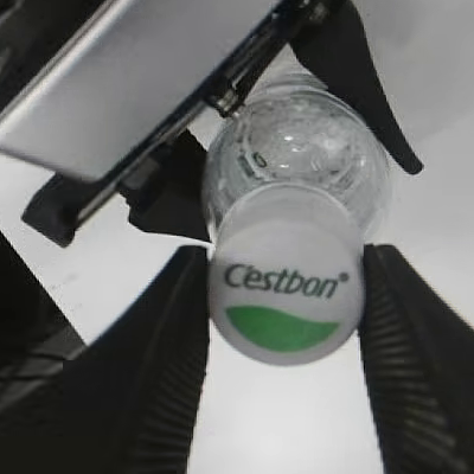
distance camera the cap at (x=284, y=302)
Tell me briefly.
Roughly 0.110 metres.
